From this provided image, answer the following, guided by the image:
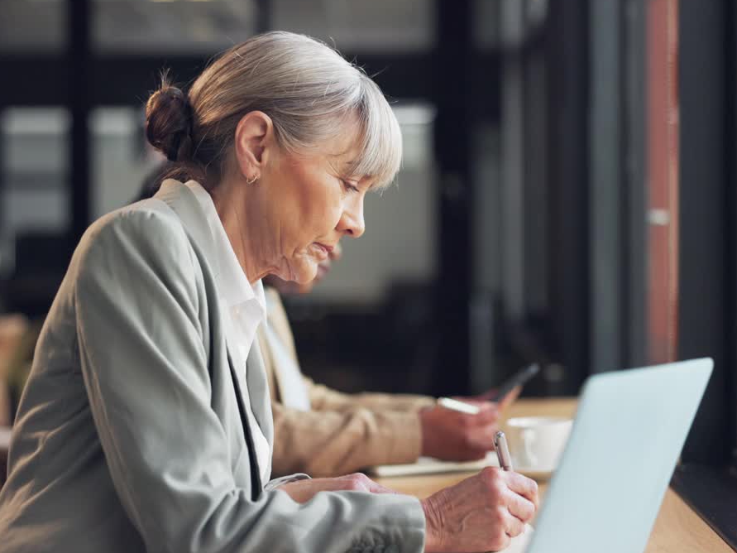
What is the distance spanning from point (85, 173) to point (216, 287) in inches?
198

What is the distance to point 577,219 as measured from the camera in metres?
3.46

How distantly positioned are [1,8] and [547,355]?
159 inches

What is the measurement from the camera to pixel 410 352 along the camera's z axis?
5848 millimetres

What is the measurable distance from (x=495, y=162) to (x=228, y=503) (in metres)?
4.98

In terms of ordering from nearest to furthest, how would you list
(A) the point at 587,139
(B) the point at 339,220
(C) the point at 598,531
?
1. (C) the point at 598,531
2. (B) the point at 339,220
3. (A) the point at 587,139

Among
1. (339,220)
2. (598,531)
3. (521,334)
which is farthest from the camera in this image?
(521,334)

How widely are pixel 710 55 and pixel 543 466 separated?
81 centimetres

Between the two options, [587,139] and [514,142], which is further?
[514,142]

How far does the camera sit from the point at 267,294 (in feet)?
7.07

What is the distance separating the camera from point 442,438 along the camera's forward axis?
5.99 feet

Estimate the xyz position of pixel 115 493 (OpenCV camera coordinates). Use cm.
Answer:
(-28, 24, 114)

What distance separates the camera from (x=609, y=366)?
323 cm

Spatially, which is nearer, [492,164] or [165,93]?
[165,93]

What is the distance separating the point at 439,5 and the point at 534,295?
1.94m

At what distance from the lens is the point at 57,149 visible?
6.00 metres

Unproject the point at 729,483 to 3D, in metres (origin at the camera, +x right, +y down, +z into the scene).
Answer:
(0.62, 0.35, 1.72)

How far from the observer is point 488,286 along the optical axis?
587cm

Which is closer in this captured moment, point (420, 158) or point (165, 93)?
point (165, 93)

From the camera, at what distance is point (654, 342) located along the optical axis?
9.86 feet

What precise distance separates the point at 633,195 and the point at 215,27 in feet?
11.4

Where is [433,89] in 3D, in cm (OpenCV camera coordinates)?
(38, -107, 586)

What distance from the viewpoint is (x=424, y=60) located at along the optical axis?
5886 mm
